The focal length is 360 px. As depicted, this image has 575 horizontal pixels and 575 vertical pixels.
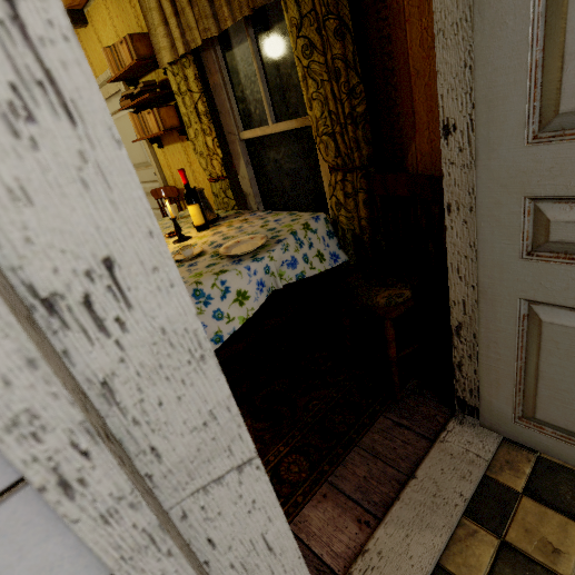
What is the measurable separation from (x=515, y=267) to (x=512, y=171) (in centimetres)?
32

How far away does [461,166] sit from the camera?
1.19 meters

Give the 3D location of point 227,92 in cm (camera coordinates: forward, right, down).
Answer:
(280, -46, -151)

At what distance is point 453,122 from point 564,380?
3.26 ft

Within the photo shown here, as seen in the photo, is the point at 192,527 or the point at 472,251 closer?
the point at 192,527

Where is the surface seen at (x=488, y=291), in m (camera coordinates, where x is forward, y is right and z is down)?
(1.30, 0.75, 0.02)

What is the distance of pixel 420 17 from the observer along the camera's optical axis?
5.23ft

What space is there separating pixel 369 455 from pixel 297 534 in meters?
0.47

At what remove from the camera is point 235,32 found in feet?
8.22

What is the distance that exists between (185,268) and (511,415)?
1792mm

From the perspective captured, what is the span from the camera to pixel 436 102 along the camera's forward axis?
5.62ft

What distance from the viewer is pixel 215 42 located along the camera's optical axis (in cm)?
265

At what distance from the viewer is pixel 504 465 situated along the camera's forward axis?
1.49 metres

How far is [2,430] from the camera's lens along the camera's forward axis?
289mm

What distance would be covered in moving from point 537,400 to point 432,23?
5.49ft

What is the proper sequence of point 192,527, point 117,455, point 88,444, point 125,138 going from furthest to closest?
point 125,138 → point 192,527 → point 117,455 → point 88,444

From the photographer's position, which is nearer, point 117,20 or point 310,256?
point 310,256

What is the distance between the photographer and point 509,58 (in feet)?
3.09

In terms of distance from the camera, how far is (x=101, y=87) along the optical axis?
4284mm

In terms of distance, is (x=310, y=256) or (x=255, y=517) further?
(x=310, y=256)

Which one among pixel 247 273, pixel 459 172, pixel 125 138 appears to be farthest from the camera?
pixel 125 138

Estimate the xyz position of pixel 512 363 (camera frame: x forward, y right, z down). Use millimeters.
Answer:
(1366, 885, 298)

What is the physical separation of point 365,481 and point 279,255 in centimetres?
122
